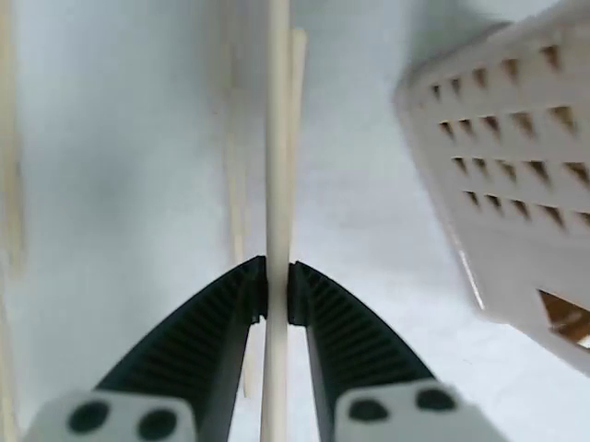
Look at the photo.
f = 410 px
For this photo, is the spot at pixel column 480, row 369 or the basket located at column 515, row 175 closer to the camera?
A) the spot at pixel column 480, row 369
B) the basket located at column 515, row 175
B
For this image, is the white counter located at column 121, row 137 less than 0.5 meters away from the camera?
A) No
B) Yes
B
What depth does the camera see the spot at pixel column 447, row 343 at?
A) 0.23 meters
B) 0.16 meters
C) 0.32 meters
D) 0.47 meters
A
camera to the spot at pixel column 525, row 424 distance pls
A) 0.12 meters
B) 0.24 meters
B
So how far is the white counter located at column 121, row 137 from the spot at pixel column 480, row 369?
A) 0.22 meters
B) 0.43 meters
A
